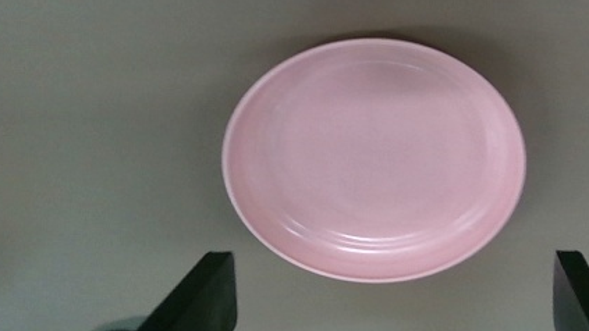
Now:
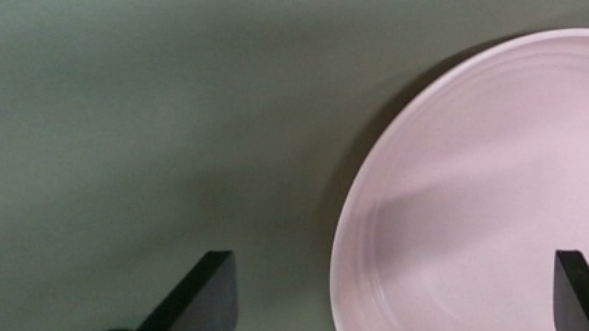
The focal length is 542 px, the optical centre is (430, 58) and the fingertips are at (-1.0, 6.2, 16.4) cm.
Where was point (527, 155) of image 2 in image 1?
[383, 111]
